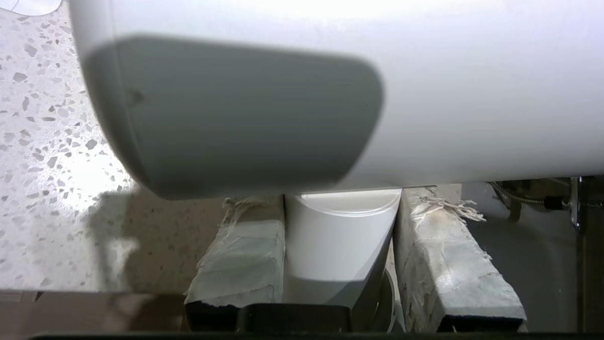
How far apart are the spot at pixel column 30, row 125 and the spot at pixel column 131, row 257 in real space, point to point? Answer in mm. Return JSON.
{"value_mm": 82}
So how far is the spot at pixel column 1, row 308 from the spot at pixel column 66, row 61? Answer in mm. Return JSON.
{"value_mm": 122}
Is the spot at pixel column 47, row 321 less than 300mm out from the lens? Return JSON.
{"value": true}
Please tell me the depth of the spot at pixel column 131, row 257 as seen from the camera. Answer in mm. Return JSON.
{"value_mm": 175}
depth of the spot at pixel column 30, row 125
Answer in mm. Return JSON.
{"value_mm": 158}
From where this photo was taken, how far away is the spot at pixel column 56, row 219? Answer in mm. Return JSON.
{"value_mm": 160}
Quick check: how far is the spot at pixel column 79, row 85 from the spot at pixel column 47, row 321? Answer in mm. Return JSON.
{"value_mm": 118}
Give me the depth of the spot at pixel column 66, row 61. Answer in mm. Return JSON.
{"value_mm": 167}
